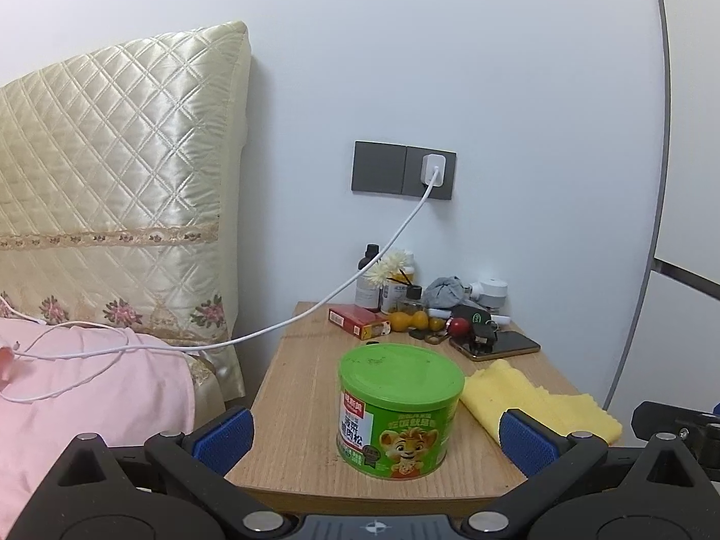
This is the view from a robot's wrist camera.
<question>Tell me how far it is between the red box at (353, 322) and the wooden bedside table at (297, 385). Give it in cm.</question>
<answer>16 cm</answer>
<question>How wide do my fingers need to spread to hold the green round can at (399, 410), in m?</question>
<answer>0.09 m</answer>
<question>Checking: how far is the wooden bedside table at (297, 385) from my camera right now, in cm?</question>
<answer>41 cm</answer>
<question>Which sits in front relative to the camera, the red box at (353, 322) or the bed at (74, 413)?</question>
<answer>The bed</answer>
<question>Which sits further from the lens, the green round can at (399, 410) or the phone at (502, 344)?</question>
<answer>The phone</answer>
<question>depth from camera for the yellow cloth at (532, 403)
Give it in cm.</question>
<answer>36 cm</answer>
